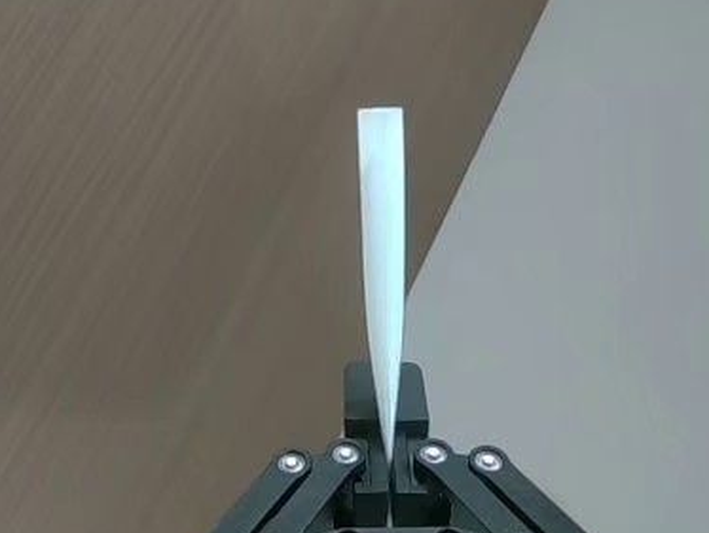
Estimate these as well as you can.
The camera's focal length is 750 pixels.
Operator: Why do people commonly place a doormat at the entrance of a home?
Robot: People place a doormat at the entrance so that dirt and moisture can be wiped from shoes before entering.
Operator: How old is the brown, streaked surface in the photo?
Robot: The age of the brown surface cannot be determined from the photo.
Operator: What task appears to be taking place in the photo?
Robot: Handling an object with a gripper.
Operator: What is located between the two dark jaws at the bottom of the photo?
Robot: A pale, bluish-white strip that narrows towards its lower end is between the jaws.
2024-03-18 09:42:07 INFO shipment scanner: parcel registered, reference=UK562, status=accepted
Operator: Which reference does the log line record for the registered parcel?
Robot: The log line records the reference UK562.
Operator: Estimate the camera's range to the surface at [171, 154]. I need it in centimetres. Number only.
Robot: 39
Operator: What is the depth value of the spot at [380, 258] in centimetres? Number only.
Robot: 16
